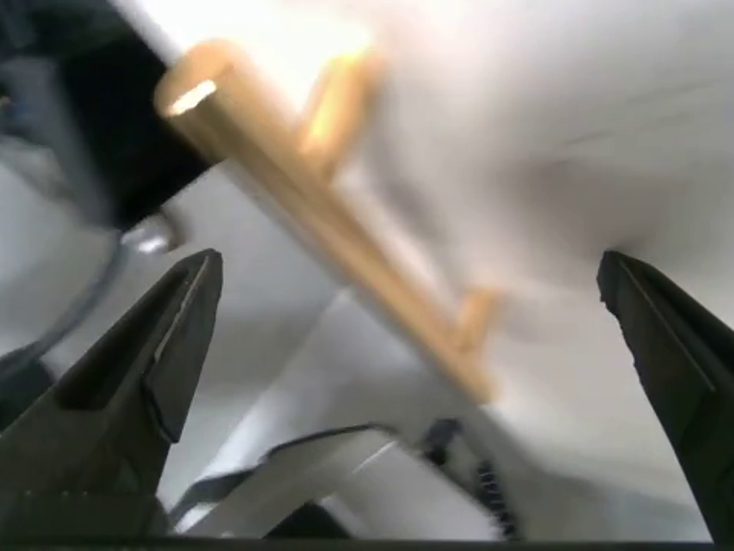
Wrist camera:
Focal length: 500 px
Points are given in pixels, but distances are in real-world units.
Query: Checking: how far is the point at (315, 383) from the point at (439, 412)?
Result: about 21.9 centimeters
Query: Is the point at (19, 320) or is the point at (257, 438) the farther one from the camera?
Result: the point at (257, 438)
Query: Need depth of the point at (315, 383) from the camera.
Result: about 81.8 centimeters
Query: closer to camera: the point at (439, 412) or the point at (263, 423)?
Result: the point at (439, 412)
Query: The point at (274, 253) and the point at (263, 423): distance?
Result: about 28.1 centimeters
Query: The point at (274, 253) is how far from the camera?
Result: about 78.5 centimeters
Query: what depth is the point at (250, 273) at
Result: about 77.0 centimeters
